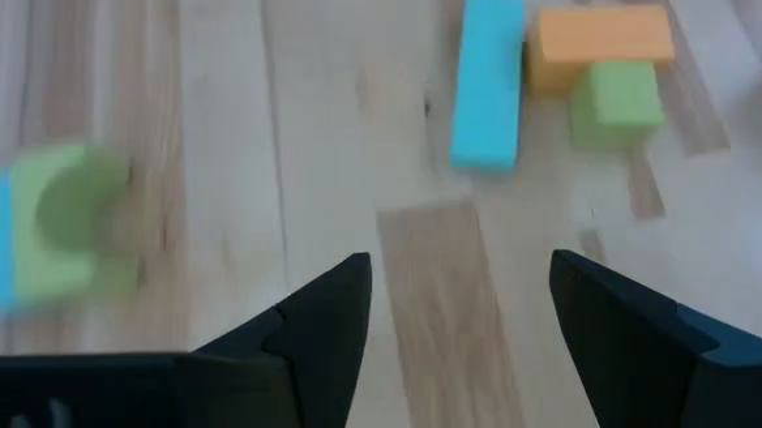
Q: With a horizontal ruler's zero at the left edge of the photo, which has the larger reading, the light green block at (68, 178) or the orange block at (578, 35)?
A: The orange block.
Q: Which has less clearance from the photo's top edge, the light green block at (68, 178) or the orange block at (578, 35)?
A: The orange block.
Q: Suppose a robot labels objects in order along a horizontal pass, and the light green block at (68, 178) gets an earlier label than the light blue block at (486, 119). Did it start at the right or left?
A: Left.
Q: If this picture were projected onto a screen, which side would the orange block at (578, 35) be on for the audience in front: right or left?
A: Right.
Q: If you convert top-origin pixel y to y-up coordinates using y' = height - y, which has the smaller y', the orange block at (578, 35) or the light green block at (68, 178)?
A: The light green block.
